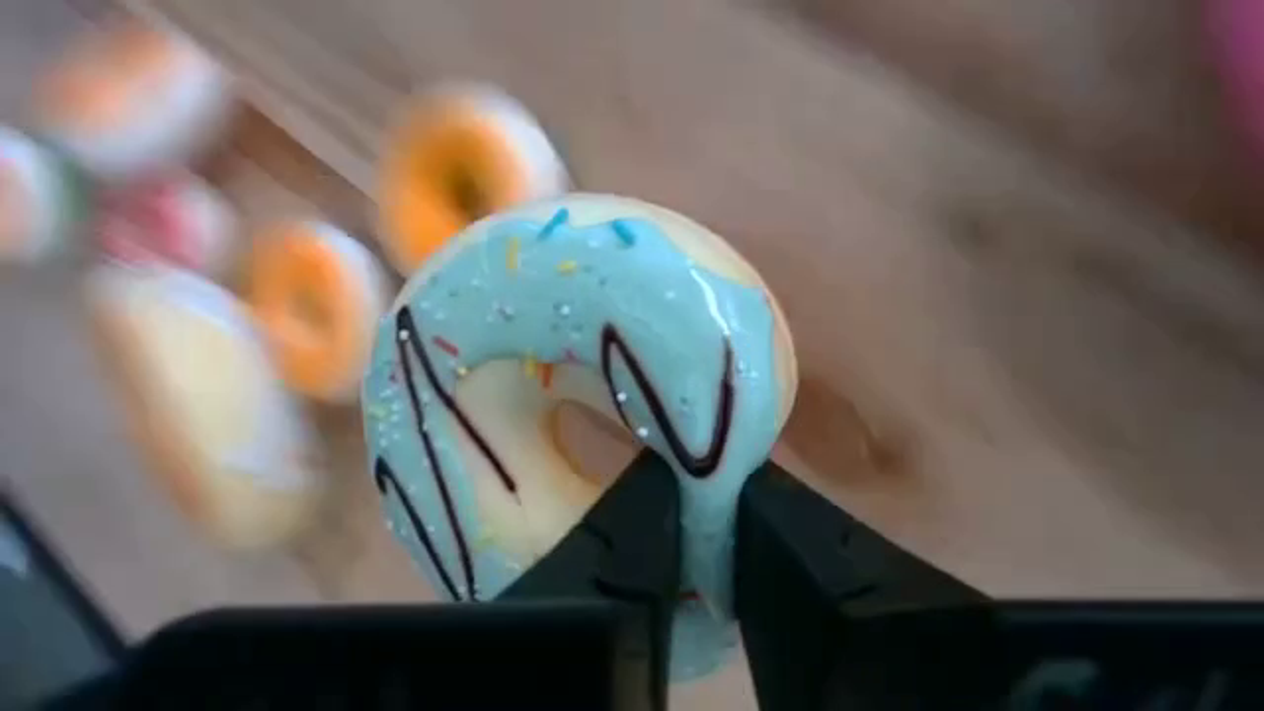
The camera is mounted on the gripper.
Prompt: Let's figure out how wide the white-iced donut at (222, 427) is. Answer in centimeters. Format: JSON
Response: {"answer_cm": 3.9}

Prompt: Compute the depth of the white-iced donut at (222, 427) in camera coordinates. Answer in centimeters. Format: JSON
Response: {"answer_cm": 15.3}

Prompt: How long is the white-iced donut at (222, 427) in reality? Answer in centimeters. Format: JSON
Response: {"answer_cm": 8.2}

